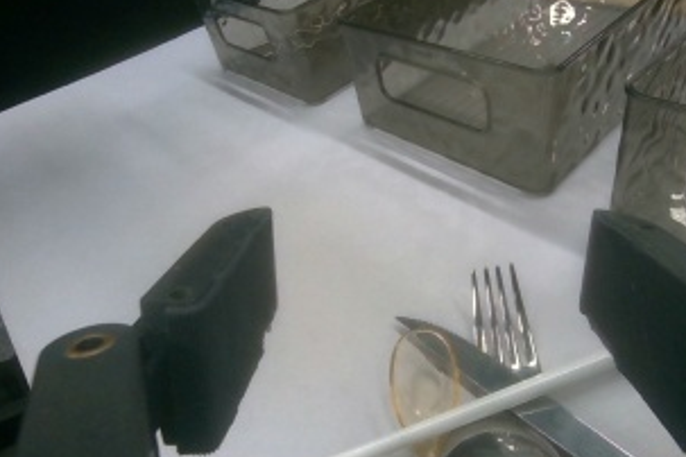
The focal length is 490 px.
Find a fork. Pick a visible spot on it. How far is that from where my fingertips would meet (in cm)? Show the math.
Where the fingertips would meet: pixel (423, 234), depth ≈ 11.2 cm
Fork: pixel (503, 333), depth ≈ 21.1 cm
Forward = object depth − fingertip depth = 21.1 − 11.2 = 9.9 cm
Right of the fingertips ≈ 4.2 cm
Down from the fingertips ≈ 4.8 cm
Distance = √(forward² + right² + down²) = √(9.9² + 4.2² + 4.8²) = 11.8 cm
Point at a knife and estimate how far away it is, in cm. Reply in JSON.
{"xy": [573, 442], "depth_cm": 16.8}
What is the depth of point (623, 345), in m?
0.089
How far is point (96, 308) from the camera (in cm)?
26.1
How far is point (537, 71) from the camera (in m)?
0.222
